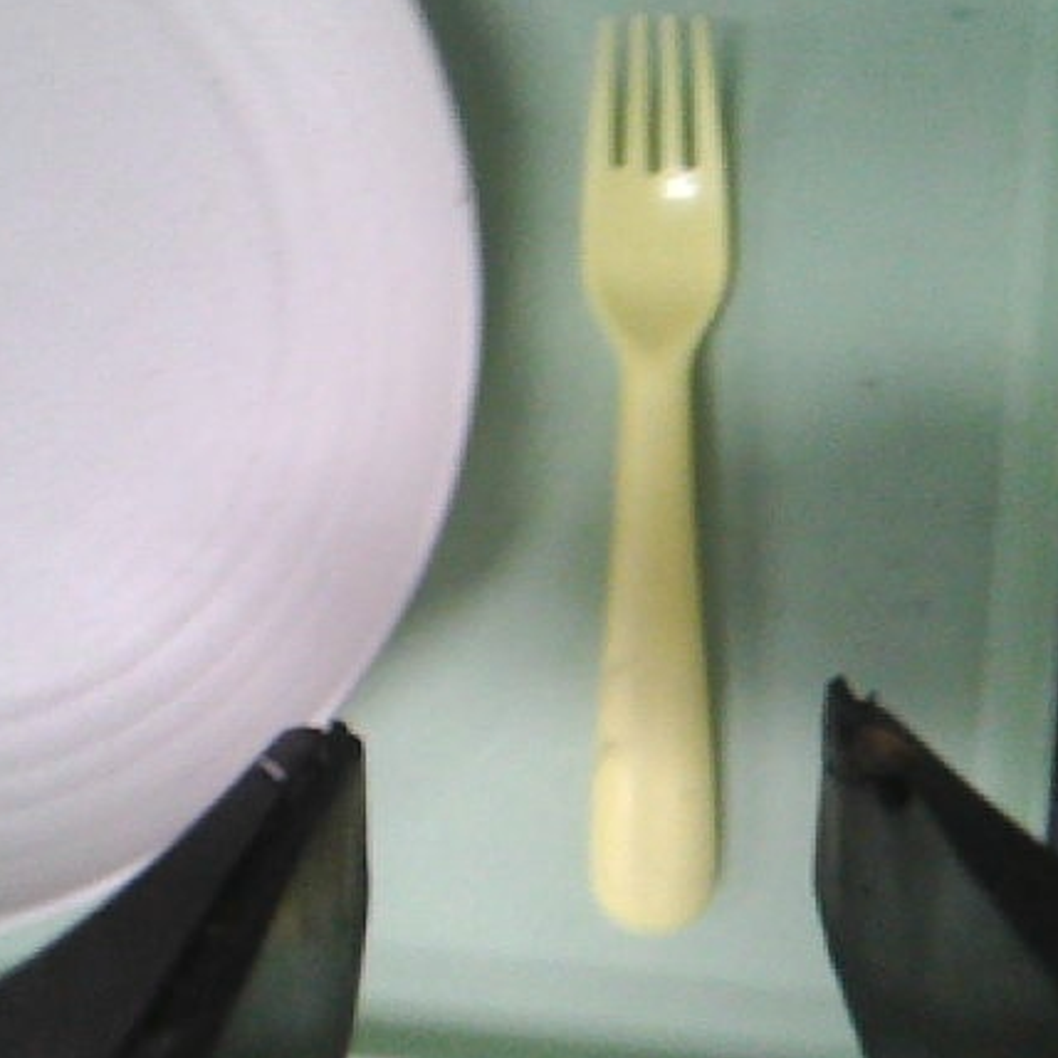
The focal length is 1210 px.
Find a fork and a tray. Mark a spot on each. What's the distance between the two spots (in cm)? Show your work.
Fork: at (656, 480), depth ≈ 20.9 cm
Tray: at (891, 283), depth ≈ 21.1 cm
Offset across the image ≈ 5.3 cm
Depth offset = 21.1 − 20.9 = 0.2 cm
Straight-line distance = √(offset across the image² + depth offset²) = √(5.3² + 0.2²) = 5.3 cm
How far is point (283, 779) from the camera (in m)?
0.10
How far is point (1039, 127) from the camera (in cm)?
20.8
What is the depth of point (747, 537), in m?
0.21
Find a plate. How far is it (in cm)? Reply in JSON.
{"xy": [77, 406], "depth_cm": 21.7}
